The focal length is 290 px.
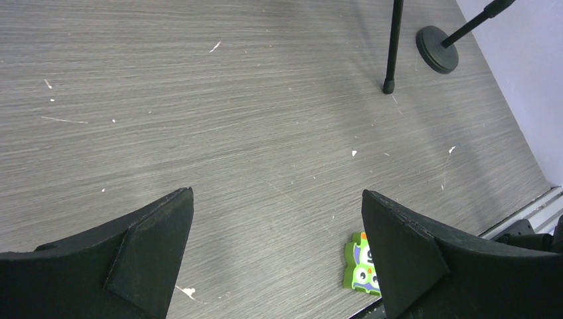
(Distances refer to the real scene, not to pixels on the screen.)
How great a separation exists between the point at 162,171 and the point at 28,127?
0.396 feet

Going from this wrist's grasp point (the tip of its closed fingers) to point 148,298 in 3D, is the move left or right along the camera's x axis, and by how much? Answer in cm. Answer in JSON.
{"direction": "left", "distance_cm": 4.4}

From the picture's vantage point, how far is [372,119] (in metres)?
0.453

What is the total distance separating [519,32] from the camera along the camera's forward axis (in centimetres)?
64.7

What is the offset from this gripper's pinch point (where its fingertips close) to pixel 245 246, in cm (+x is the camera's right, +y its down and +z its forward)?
(-3.6, 7.4, 16.0)

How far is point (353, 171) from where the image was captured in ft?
1.329

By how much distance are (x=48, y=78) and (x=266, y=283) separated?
0.988 ft

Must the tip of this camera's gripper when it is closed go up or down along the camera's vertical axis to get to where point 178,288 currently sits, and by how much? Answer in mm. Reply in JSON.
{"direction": "down", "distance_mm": 103}

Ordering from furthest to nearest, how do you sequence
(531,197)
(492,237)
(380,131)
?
(531,197) → (492,237) → (380,131)

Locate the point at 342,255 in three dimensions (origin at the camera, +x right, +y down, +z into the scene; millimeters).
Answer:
(77, 117, 357)

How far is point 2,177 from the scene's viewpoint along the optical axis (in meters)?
0.240

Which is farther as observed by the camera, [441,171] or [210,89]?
[441,171]

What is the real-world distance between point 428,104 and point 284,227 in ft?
1.251

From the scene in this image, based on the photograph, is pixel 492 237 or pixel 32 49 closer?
pixel 32 49

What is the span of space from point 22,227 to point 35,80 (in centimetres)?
14.0

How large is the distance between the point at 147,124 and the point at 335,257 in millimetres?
267

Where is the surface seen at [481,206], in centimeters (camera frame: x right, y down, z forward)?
(35.7, 8.0, 50.7)

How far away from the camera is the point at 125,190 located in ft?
0.909

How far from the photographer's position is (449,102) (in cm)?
56.2

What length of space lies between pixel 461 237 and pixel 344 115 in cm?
36.3

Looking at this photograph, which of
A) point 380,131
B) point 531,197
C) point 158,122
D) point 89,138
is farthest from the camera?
point 531,197

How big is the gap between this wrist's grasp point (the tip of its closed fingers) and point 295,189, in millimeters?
210

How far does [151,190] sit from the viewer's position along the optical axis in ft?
0.941

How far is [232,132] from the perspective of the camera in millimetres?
343

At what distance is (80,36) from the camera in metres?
0.302

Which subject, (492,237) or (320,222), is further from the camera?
(492,237)

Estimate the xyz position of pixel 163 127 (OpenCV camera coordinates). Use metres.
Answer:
(-0.128, -0.036, 0.310)
